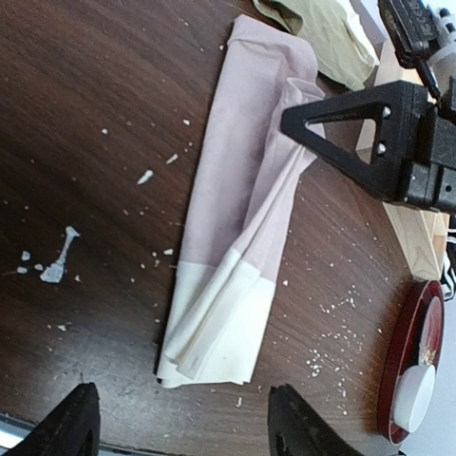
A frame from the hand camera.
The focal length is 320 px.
Q1. is the gripper right of the olive-green cloth at (328, 24)?
A1. No.

Q2. Would the gripper be moving away from the pink cloth at (252, 166) if it shifted to the right?
A2. No.

Q3. Which direction on screen, down or up, brings the olive-green cloth at (328, 24) to the pink cloth at (252, 166)?
A3. Down.

Q4. Advancing 200 mm: do the gripper fingertips stop short of the olive-green cloth at (328, 24)?
A4. Yes.

